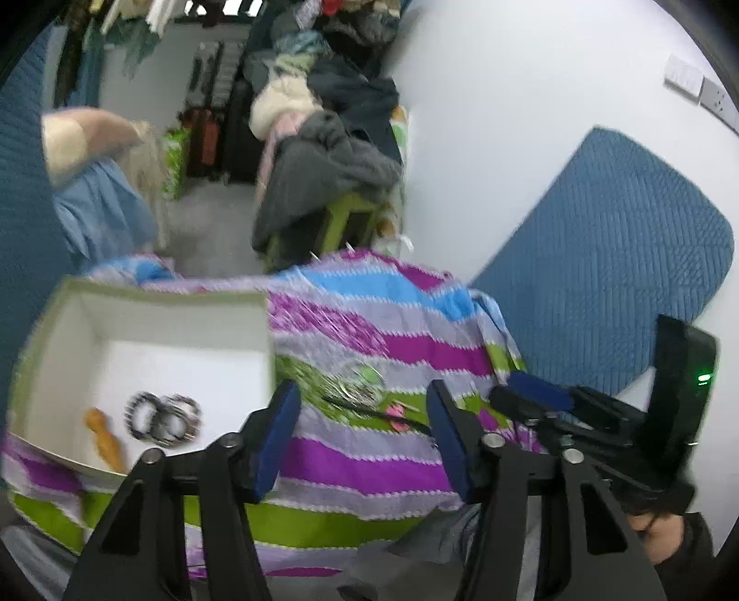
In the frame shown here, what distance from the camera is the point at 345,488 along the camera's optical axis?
0.795ft

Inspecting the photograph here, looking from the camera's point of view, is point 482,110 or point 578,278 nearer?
point 578,278

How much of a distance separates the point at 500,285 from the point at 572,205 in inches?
8.26

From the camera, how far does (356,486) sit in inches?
9.90

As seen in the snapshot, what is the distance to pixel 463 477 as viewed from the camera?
0.071 m

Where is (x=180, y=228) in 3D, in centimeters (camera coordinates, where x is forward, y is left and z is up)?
(105.5, 82.2, 37.0)

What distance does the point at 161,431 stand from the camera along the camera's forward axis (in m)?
0.215

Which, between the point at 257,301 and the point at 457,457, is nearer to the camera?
the point at 457,457

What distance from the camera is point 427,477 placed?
283 mm

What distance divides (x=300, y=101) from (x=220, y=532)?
4.034ft

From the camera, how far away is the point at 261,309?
0.872 feet

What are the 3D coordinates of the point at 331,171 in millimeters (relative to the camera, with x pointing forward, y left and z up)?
(671, 81, 359)

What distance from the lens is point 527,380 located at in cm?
18.6

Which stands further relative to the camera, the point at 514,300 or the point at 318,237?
the point at 318,237

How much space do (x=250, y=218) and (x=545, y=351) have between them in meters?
1.310

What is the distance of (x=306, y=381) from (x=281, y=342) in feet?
0.187

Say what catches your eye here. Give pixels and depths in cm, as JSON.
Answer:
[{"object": "shallow white cardboard box", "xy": [153, 324], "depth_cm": 24.9}]

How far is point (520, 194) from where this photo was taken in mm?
502
